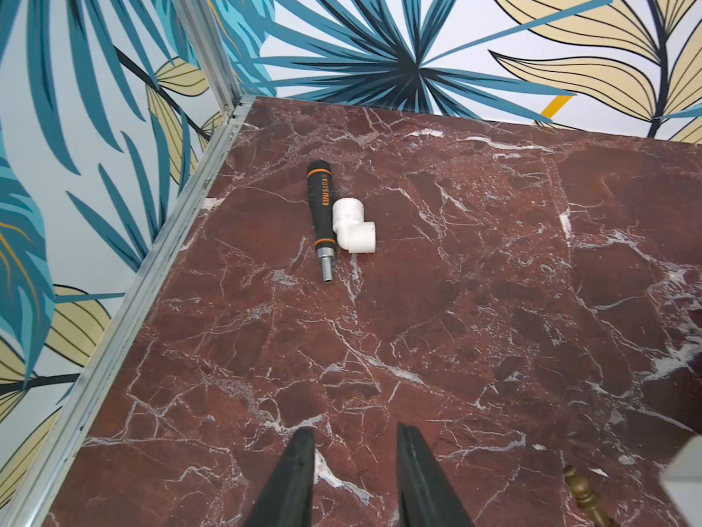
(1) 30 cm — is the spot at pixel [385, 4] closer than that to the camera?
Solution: No
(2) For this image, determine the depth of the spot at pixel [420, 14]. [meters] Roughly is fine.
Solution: 0.40 m, roughly.
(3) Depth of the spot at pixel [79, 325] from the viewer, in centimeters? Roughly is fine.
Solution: 37 cm, roughly.
